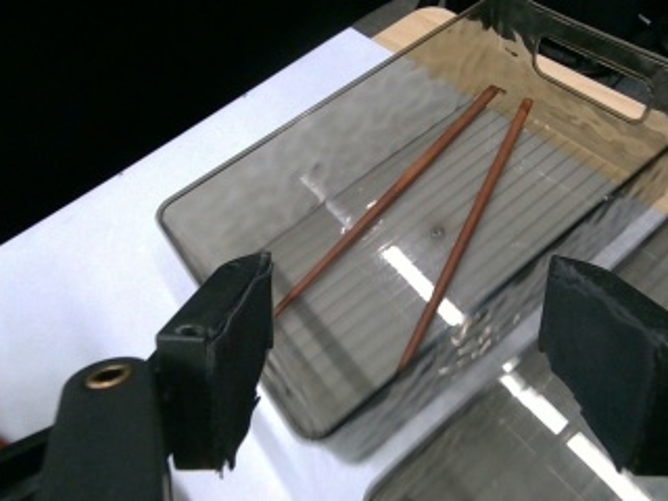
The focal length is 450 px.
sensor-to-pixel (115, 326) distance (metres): 0.307
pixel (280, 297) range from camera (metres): 0.290
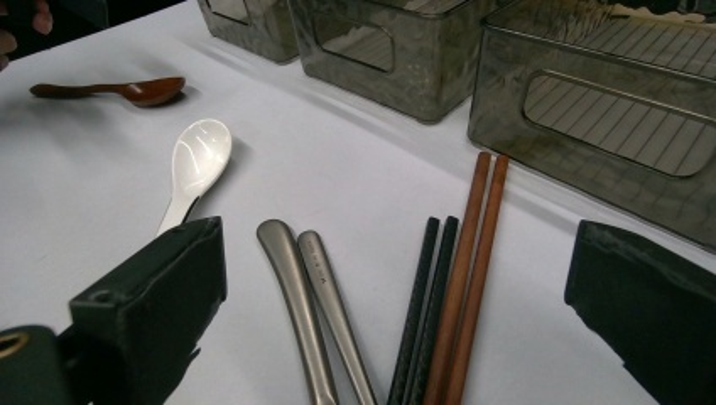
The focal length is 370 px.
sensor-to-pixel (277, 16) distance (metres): 0.325
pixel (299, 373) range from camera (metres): 0.156
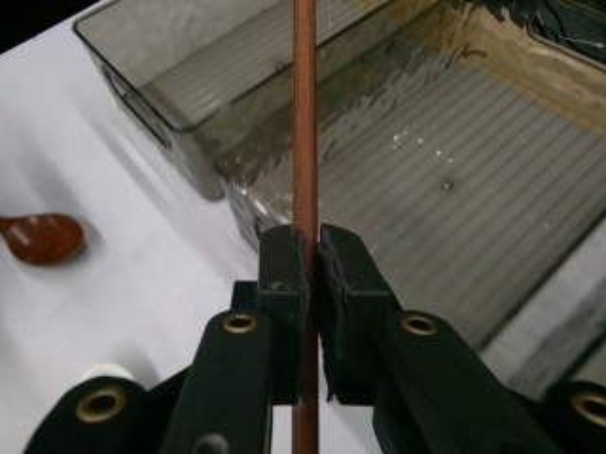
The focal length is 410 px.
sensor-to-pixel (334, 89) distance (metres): 0.257
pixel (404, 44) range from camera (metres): 0.280
